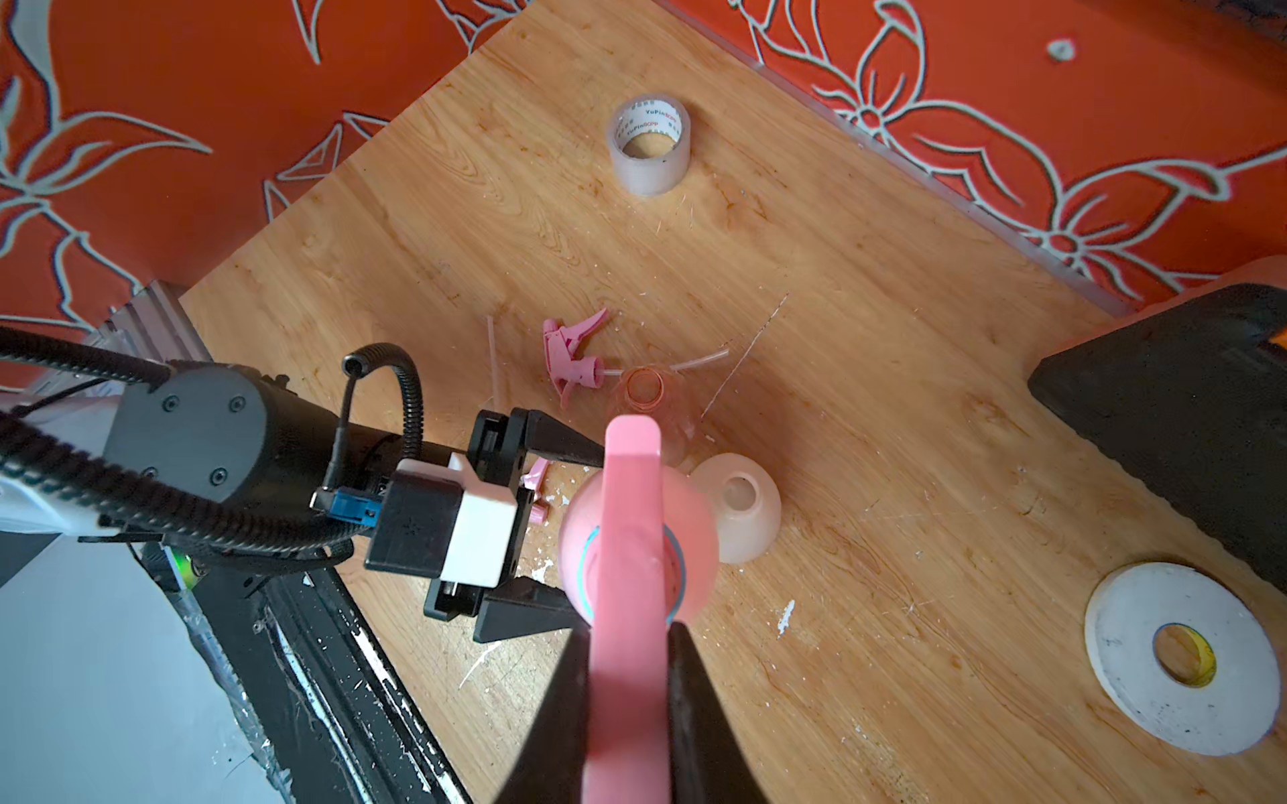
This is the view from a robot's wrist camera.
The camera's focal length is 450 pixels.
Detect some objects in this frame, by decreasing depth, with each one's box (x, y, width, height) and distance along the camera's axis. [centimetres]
1. white tape roll: [607, 94, 84, 102], 52.1 cm
2. white plastic bottle: [690, 453, 92, 110], 29.4 cm

